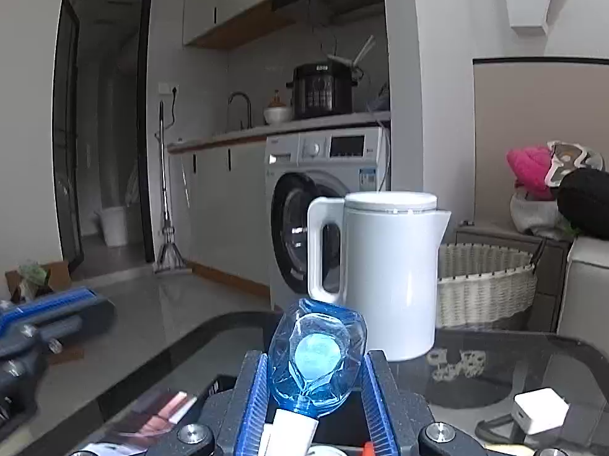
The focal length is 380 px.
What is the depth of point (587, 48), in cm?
107.7
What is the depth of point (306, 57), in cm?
209.1
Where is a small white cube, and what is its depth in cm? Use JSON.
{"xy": [538, 411], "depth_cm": 33.9}
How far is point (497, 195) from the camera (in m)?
1.52
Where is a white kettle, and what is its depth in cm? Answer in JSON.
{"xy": [390, 232], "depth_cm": 48.0}
